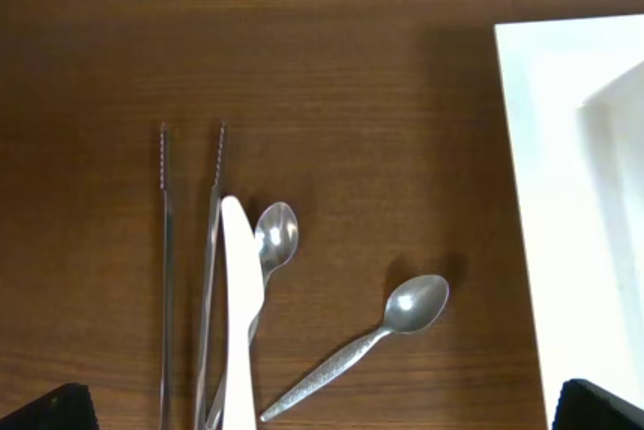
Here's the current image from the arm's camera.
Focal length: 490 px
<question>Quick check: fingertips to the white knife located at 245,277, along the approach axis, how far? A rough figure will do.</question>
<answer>Around 19 cm forward.</answer>
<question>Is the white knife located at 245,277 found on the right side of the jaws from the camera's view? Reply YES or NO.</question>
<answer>NO</answer>
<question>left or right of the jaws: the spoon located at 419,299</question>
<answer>My answer: right.</answer>
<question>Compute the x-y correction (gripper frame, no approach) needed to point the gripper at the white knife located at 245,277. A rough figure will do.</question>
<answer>The gripper should go 5 cm left and 8 cm down.</answer>
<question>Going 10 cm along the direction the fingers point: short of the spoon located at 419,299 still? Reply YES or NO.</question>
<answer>YES</answer>
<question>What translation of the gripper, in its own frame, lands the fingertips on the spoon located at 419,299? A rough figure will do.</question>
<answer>The fingertips will meet the spoon located at 419,299 after a gripper-frame move of 5 cm right, 8 cm down and 16 cm forward.</answer>
